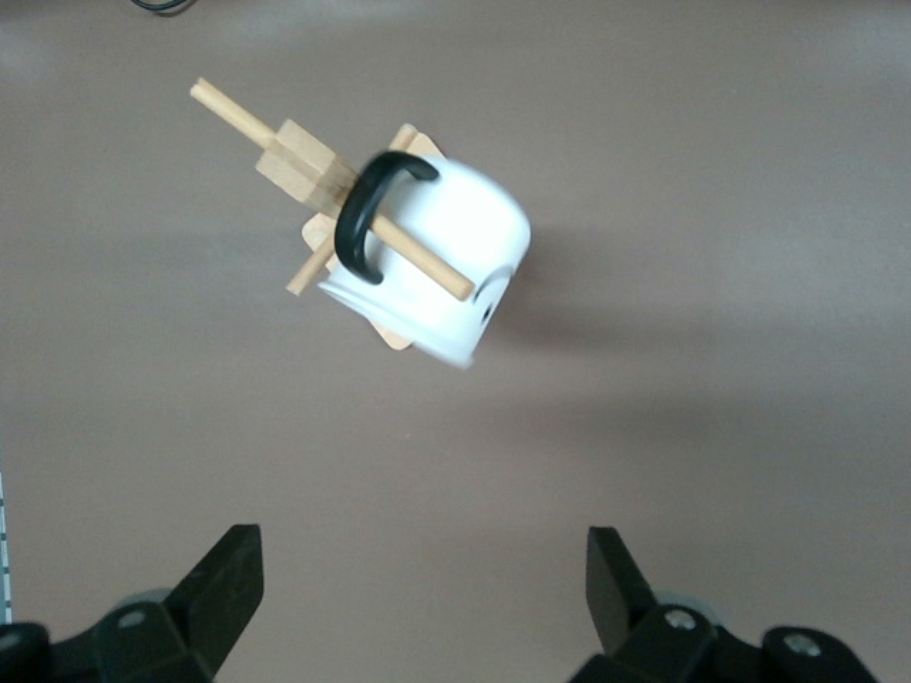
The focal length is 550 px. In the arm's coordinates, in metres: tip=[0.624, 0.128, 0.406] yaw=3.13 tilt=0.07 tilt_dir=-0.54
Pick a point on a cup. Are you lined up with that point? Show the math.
Cup: at (473, 225)
Going straight down, the gripper lands at: (474, 386)
Gap right in the image ~ 0.012 m
Gap up in the image ~ 0.116 m
Image right, in the arm's axes = (cos(yaw), sin(yaw)) = (cos(3.13), sin(3.13)) = (-1.000, 0.012)
Image up, in the arm's axes = (-sin(yaw), cos(yaw)) = (-0.012, -1.000)
Move = gap right * image right + gap up * image up = 0.012 * (-1.000, 0.012) + 0.116 * (-0.012, -1.000) = (-0.013, -0.116) m
Target = tip + move = (0.624, 0.128) + (-0.013, -0.116) = (0.611, 0.012) m
Length of the move = sqrt((-0.013)**2 + (-0.116)**2) = 0.117 m
Lined up (within 0.02 m)? 0.117 >= 0.02, so no
